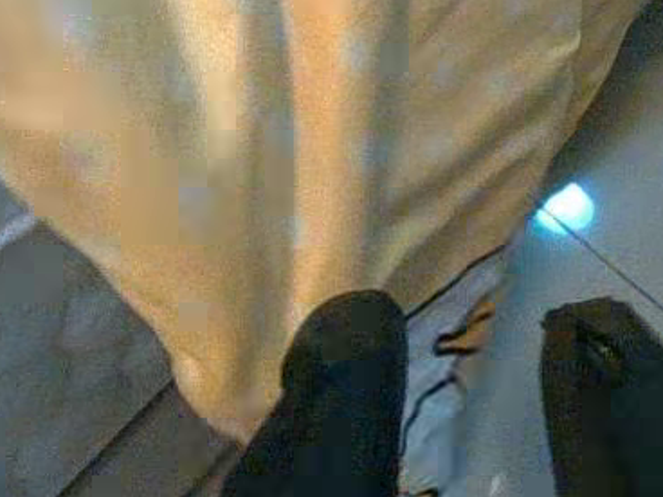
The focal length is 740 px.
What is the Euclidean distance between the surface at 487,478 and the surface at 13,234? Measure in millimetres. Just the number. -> 496
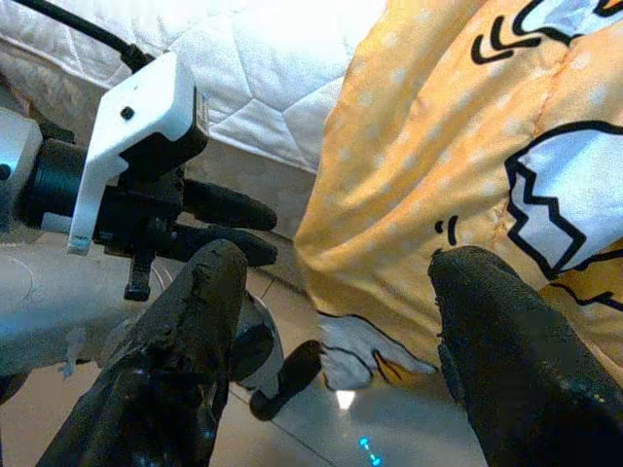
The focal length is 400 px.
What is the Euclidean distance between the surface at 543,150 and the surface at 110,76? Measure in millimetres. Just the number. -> 519
